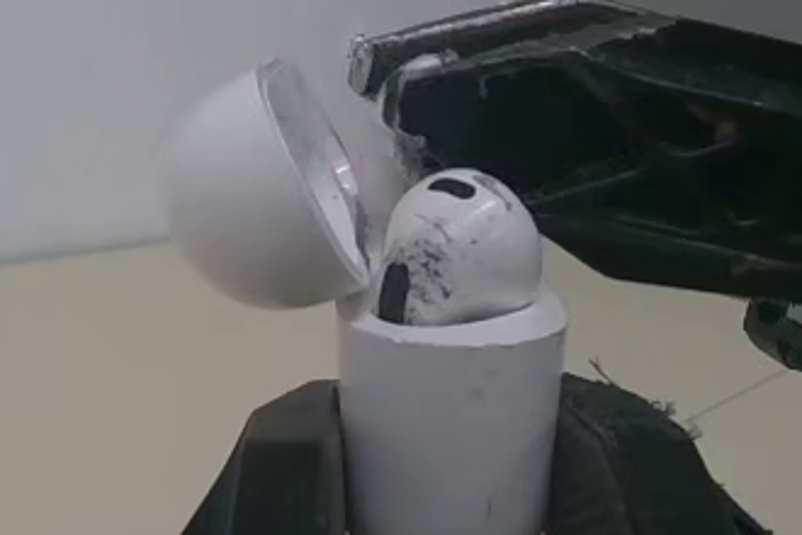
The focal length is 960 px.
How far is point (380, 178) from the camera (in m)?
0.089
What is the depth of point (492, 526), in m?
0.082
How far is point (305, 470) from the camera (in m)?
0.077
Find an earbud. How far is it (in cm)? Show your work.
Pixel: (465, 246)
Endpoints: (382, 248), (540, 248)
Size in the image = 540 − 382 = 158 px
Physical size ≈ 1.3 cm
Distance from the camera = focal length × physical size ÷ size in the image = 960 × 1.3 ÷ 158 = 7.9 cm
